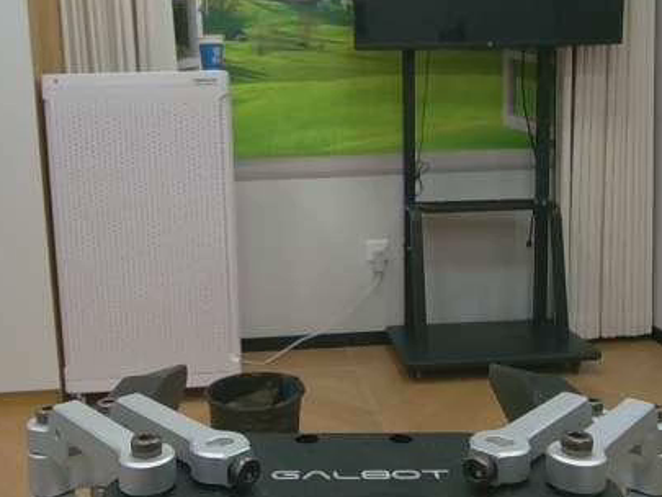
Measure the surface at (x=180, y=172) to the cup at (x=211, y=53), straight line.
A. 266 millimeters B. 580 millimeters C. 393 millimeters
C
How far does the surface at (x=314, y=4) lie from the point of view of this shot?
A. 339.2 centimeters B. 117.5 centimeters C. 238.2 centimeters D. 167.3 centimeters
C
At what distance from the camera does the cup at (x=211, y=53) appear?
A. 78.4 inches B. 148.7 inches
A
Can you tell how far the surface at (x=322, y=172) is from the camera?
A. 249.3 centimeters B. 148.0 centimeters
A
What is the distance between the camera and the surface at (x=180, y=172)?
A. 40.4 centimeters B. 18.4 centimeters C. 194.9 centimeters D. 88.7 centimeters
C
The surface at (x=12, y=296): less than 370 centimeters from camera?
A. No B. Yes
B
